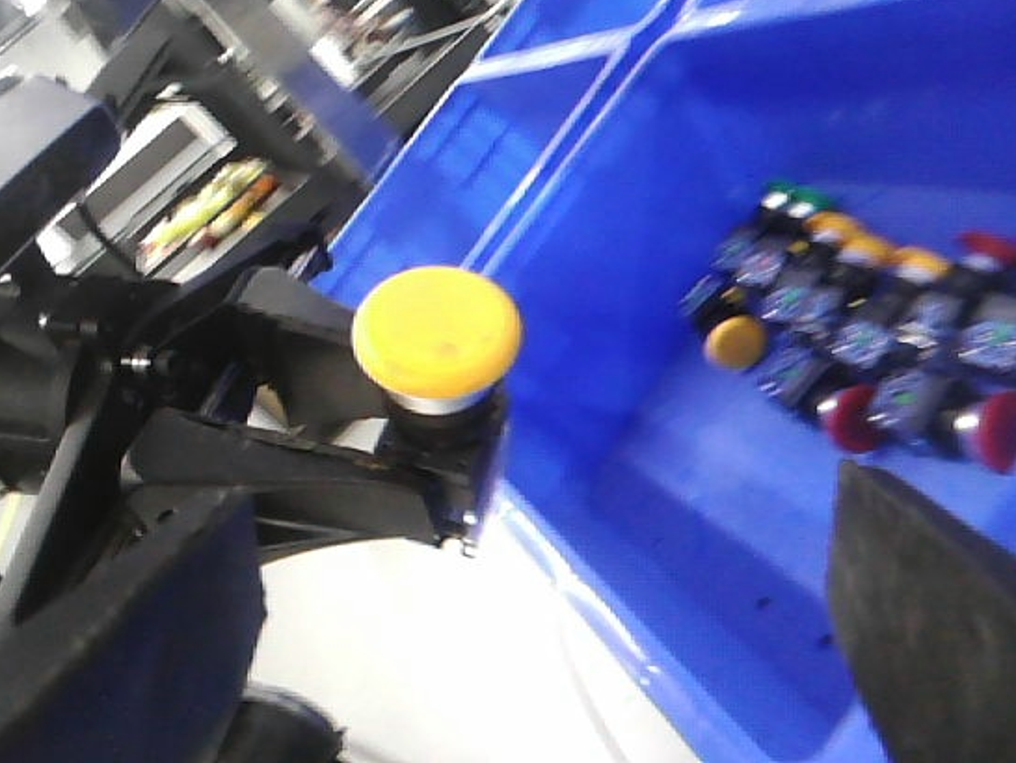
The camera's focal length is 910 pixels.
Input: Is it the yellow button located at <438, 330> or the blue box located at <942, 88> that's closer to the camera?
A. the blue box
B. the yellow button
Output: B
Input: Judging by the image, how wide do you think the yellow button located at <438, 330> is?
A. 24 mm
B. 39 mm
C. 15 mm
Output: B
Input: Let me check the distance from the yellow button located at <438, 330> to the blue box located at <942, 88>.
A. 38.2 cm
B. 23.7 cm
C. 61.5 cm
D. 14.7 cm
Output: A
